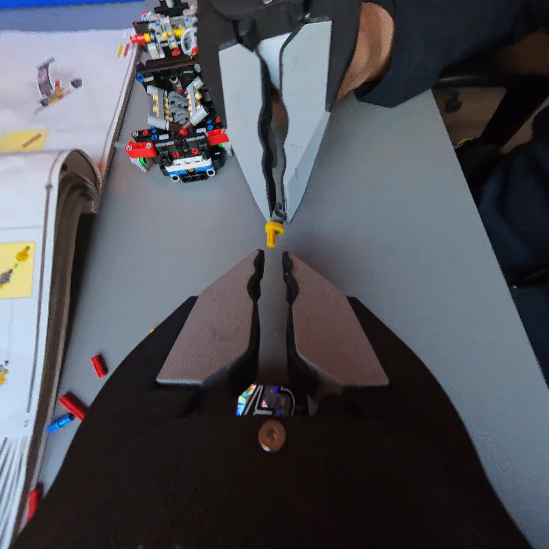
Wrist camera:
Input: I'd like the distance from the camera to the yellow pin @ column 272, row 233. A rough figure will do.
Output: 14 centimeters.
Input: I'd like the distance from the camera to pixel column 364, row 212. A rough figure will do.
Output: 19 centimeters.
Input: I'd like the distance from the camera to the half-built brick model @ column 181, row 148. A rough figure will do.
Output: 19 centimeters.
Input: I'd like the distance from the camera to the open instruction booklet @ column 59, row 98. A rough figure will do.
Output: 25 centimeters.
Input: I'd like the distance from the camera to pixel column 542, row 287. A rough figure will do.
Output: 16 centimeters.
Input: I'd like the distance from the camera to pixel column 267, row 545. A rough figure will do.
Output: 4 centimeters.
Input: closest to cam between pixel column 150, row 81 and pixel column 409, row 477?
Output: Pixel column 409, row 477.
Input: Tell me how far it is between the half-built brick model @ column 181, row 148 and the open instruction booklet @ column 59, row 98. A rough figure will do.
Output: 19 centimeters.
